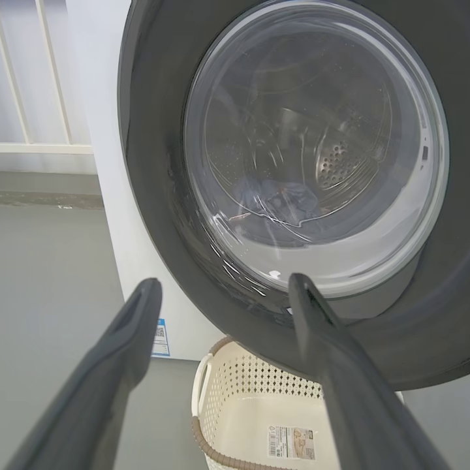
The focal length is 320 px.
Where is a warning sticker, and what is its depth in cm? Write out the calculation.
Position in the image: (288, 439)
Edges: (268, 441), (313, 444)
Apparent size = sqrt((313 - 268)^2 + (444 - 441)^2) = 45 px
Real size ≈ 7.1 cm
Distance from the camera = focal length * real size / apparent size = 320 * 7.1 / 45 = 50.5 cm
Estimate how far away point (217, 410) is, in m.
0.523
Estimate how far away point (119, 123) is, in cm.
38.2
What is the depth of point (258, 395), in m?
0.569
